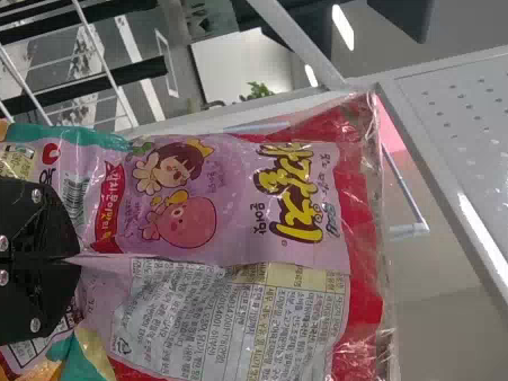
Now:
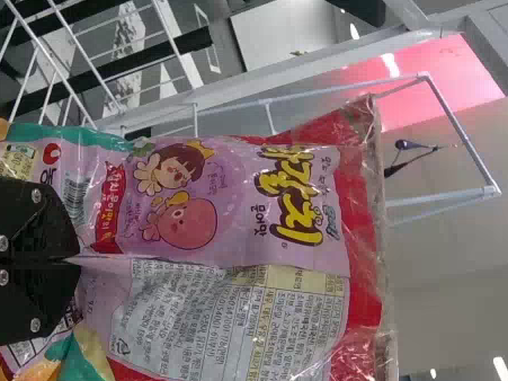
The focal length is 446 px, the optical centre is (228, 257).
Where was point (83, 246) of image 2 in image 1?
moved
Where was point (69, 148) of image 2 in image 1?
moved
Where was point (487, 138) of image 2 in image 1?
[420, 178]
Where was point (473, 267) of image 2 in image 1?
[405, 298]
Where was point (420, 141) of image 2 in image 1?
hidden
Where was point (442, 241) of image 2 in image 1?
hidden
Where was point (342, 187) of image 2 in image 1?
moved
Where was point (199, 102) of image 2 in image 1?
hidden
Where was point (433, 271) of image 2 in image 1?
hidden
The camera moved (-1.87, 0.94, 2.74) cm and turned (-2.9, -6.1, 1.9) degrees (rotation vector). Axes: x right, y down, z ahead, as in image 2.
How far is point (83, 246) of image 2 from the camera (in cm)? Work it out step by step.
Match in image 1: it moved, so can't triangulate
Estimated depth ≈ 18.2 cm
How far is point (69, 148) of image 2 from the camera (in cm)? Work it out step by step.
Match in image 1: it moved, so can't triangulate
Estimated depth ≈ 19.8 cm
